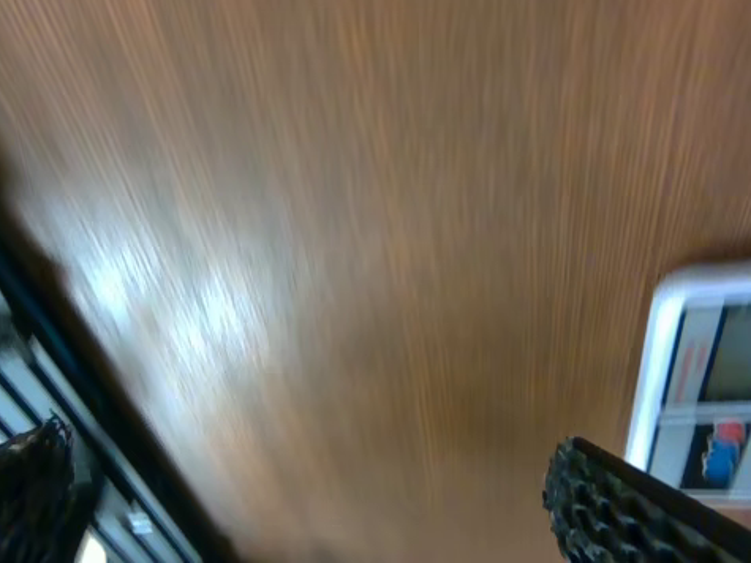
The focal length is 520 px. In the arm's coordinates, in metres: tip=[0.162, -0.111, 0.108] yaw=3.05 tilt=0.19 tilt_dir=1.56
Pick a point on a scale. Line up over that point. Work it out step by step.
Scale: at (726, 421)
Spot straight below the gripper: (313, 174)
Error right in the picture ~ 0.195 m
Error up in the picture ~ -0.113 m
Picture right, in the arm's axes = (cos(yaw), sin(yaw)) = (cos(3.05), sin(3.05)) = (-0.996, 0.091)
Picture up, in the arm's axes = (-sin(yaw), cos(yaw)) = (-0.091, -0.996)
Move = error right * picture right + error up * picture up = 0.195 * (-0.996, 0.091) + (-0.113) * (-0.091, -0.996) = (-0.184, 0.130) m
Goal = tip + move = (0.162, -0.111) + (-0.184, 0.130) = (-0.022, 0.019) m
Length of the move = sqrt((-0.184)**2 + 0.130**2) = 0.225 m
Lined up already (within 0.02 m)? 0.225 >= 0.02, so no
